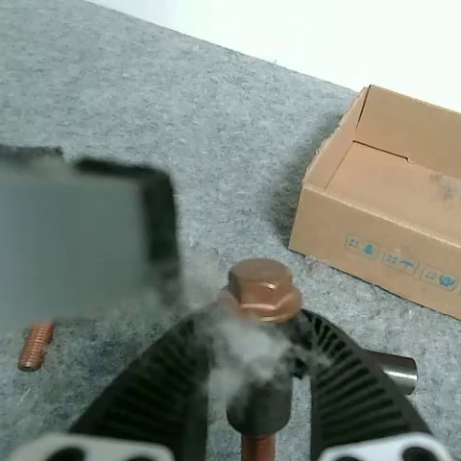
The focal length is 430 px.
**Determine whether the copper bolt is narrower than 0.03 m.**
yes

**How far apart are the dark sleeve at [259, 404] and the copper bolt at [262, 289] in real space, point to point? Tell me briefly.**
Estimated: 0.031 m.

